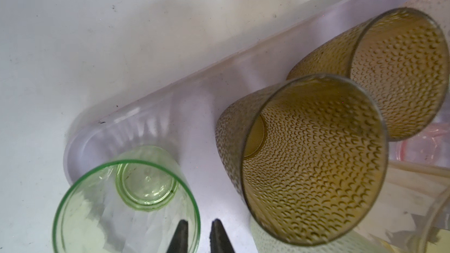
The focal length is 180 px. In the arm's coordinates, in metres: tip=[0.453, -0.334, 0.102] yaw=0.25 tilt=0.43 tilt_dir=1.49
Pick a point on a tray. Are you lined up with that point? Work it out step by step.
Tray: at (170, 120)
Going straight down, the gripper lands at: (195, 220)
Error right in the image ≈ -0.012 m
Error up in the image ≈ 0.049 m
Image right, in the arm's axes = (cos(yaw), sin(yaw)) = (cos(0.25), sin(0.25)) = (0.969, 0.247)
Image up, in the arm's axes = (-sin(yaw), cos(yaw)) = (-0.247, 0.969)
Move = error right × image right + error up × image up = -0.012 × (0.969, 0.247) + 0.049 × (-0.247, 0.969) = (-0.024, 0.045) m
Goal = tip + move = (0.453, -0.334) + (-0.024, 0.045) = (0.429, -0.289) m
Length of the move = √((-0.024)² + 0.045²) = 0.051 m
Lined up (within 0.02 m)? 0.051 ≥ 0.02, so no
